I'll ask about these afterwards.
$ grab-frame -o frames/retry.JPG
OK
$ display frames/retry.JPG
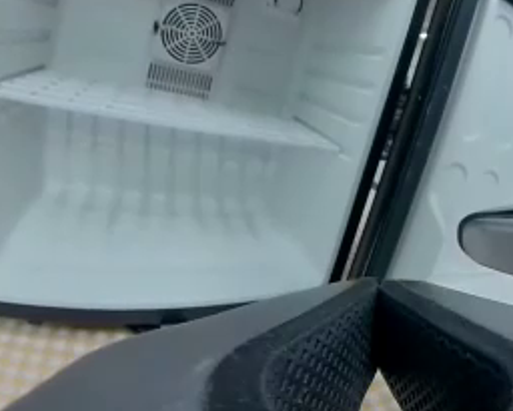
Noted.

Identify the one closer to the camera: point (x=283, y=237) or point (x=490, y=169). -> Point (x=490, y=169)
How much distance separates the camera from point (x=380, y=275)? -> Roughly 32 centimetres
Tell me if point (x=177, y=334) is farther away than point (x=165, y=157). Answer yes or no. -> No
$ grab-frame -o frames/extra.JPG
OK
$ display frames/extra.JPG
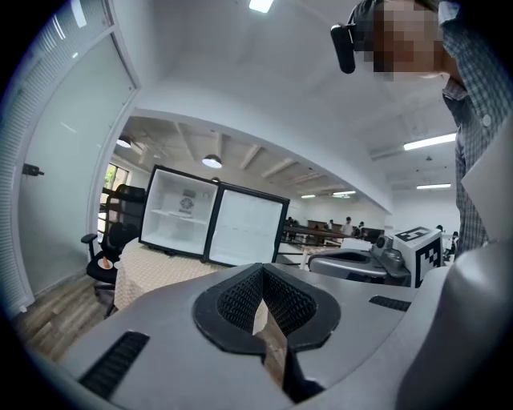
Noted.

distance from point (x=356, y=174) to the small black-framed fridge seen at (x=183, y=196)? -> Roughly 342 centimetres
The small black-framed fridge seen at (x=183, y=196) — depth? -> Roughly 79 centimetres
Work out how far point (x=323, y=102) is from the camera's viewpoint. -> Roughly 180 centimetres
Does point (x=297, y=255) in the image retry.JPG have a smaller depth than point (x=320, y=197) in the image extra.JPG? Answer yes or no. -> Yes
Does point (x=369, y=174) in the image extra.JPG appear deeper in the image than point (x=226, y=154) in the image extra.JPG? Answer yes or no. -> No
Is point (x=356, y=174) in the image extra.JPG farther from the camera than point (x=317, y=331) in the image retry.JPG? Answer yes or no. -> Yes
